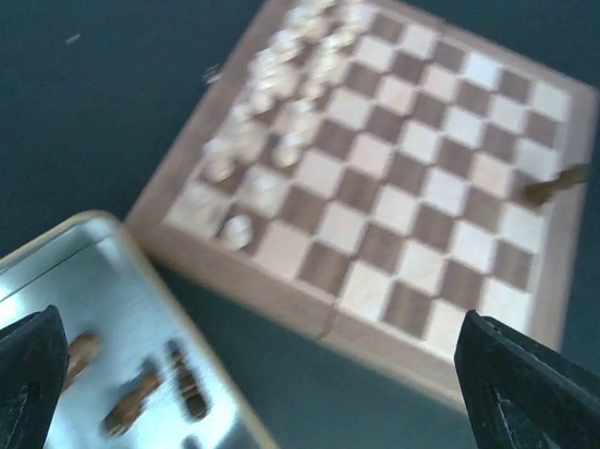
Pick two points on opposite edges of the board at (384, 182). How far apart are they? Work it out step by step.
Real size ≈ 28.8 cm
Edge pixels: (204, 98), (571, 269)
Size in pixels = sqrt((571 - 204)^2 + (269 - 98)^2) = 405 px
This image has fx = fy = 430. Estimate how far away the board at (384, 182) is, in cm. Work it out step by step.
Depth = focal length * real size / size in pixels = 430 * 28.8 / 405 = 30.6 cm
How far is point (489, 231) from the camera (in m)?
0.30
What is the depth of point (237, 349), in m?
0.28
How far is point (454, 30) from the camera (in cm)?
36.9
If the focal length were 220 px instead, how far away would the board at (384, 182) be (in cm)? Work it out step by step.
Depth = focal length * real size / size in pixels = 220 * 28.8 / 405 = 15.6 cm
